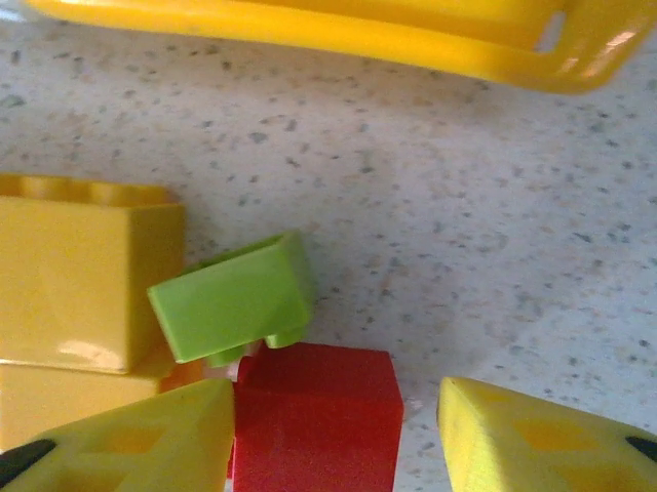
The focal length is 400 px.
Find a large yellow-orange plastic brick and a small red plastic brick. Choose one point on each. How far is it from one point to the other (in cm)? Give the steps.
Large yellow-orange plastic brick: at (87, 271), depth: about 8.8 cm
Small red plastic brick: at (316, 420), depth: about 9.2 cm
Difference across the image: about 6.1 cm
Depth difference = 9.2 - 8.8 = 0.4 cm
Straight-line distance = sqrt(difference across the image^2 + depth difference^2) = sqrt(6.1^2 + 0.4^2) = 6.1 cm
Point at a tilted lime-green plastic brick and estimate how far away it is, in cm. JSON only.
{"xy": [231, 301], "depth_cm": 8.8}
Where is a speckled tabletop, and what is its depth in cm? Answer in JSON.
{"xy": [462, 227], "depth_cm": 11.5}
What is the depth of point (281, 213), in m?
0.116
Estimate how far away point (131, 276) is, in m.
0.089
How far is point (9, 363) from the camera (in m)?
0.091
